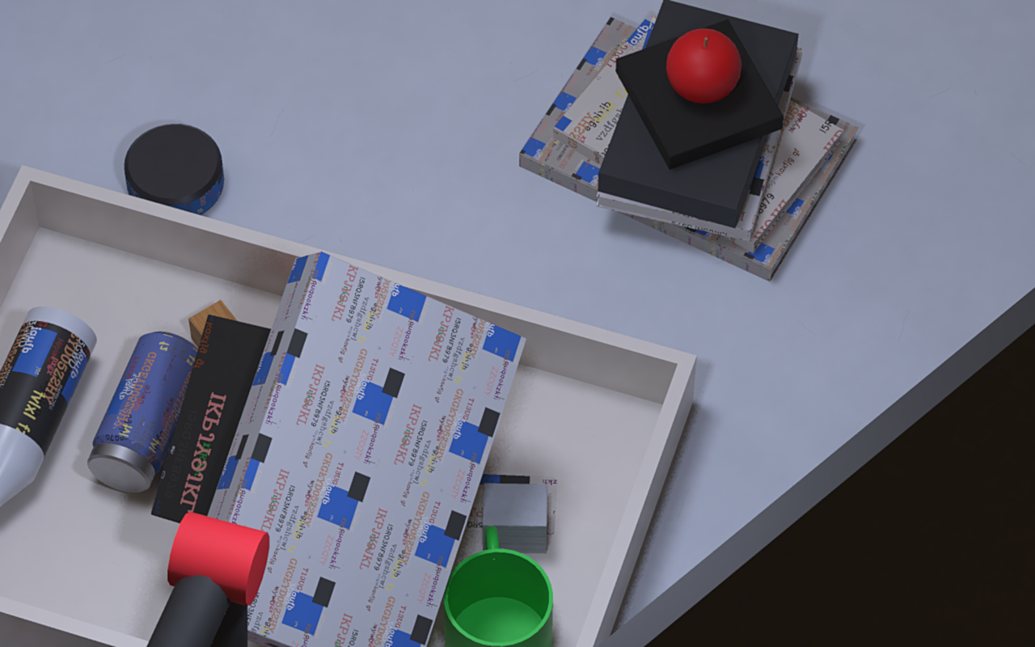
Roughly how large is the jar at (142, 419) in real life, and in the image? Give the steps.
Actual size ≈ 13.7 cm
Edges: (112, 487), (179, 336)
Apparent size = sqrt((179 - 112)^2 + (487 - 336)^2) = 165 px
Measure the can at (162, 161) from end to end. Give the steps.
Actual size ≈ 8.8 cm
Edges: (127, 151), (223, 178)
Apparent size = sqrt((223 - 127)^2 + (178 - 151)^2) = 100 px
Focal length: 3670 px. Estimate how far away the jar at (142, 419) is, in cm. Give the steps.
Distance = focal length * actual size / apparent size = 3670 * 13.7 / 165 = 304.7 cm
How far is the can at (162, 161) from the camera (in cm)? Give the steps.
Distance = focal length * actual size / apparent size = 3670 * 8.8 / 100 = 323.0 cm
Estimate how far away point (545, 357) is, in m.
3.084
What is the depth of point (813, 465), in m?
3.060
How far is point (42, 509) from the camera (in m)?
3.033
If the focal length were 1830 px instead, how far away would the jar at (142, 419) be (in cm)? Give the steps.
Distance = focal length * actual size / apparent size = 1830 * 13.7 / 165 = 151.9 cm
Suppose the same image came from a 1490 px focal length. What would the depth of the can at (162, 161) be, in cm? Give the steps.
Distance = focal length * actual size / apparent size = 1490 * 8.8 / 100 = 131.1 cm
